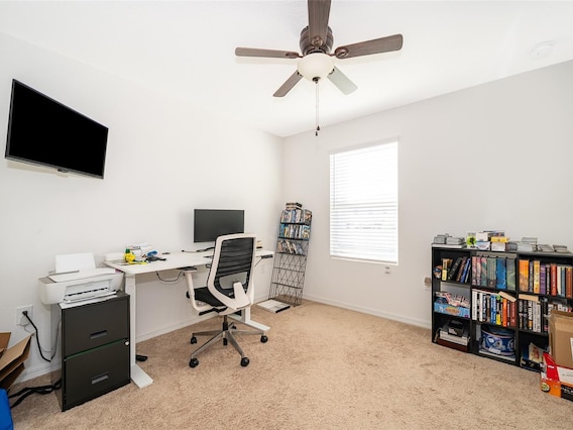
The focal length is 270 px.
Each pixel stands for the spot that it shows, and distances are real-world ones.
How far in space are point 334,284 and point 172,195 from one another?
2434mm

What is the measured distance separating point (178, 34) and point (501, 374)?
143 inches

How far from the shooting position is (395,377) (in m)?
2.09

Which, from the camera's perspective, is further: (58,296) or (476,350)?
(476,350)

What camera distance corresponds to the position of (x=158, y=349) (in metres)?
2.58

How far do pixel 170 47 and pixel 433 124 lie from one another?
272 cm

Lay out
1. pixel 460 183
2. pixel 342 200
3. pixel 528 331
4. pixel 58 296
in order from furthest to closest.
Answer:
pixel 342 200 → pixel 460 183 → pixel 528 331 → pixel 58 296

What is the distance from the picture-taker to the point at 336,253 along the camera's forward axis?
3.84 meters

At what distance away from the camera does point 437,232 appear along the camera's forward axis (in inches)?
115

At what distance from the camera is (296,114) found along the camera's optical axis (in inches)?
138

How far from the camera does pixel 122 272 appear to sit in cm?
215

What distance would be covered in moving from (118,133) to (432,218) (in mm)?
3390

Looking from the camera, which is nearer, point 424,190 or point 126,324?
point 126,324

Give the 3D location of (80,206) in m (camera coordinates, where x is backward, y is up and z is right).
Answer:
(-2.39, 0.08, -1.80)

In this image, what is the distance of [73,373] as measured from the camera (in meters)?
1.80

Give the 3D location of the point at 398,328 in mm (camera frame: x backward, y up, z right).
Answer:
(-2975, -1274, 1267)

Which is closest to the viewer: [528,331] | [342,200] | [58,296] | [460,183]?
[58,296]

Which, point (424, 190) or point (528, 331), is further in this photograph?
point (424, 190)

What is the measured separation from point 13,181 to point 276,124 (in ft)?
9.35

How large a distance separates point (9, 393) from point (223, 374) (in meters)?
1.48

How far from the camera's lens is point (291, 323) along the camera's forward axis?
3164mm

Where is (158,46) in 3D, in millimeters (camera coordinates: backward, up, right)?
(-2167, 1346, -1020)

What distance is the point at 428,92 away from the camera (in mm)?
2847
